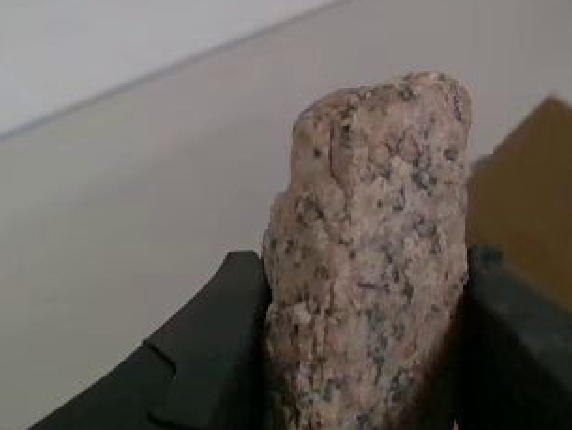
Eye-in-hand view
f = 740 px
* **sensor-to-spot at pixel (62, 329) distance:** 17 inches
* **sensor-to-spot at pixel (387, 183) distance:** 3 inches
* **sensor-to-spot at pixel (362, 59) distance:** 26 inches
